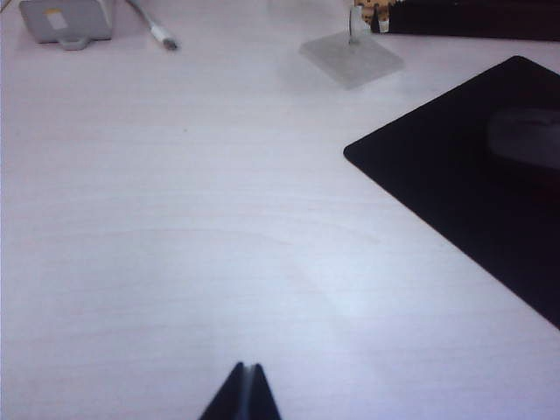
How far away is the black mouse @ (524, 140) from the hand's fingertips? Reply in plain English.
22.0 cm, roughly.
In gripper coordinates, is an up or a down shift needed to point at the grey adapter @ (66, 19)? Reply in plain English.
Move the gripper up.
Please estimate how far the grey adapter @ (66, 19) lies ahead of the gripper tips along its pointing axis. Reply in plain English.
25.7 cm in the pointing direction.
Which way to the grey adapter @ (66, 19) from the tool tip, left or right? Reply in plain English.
I'd say left.
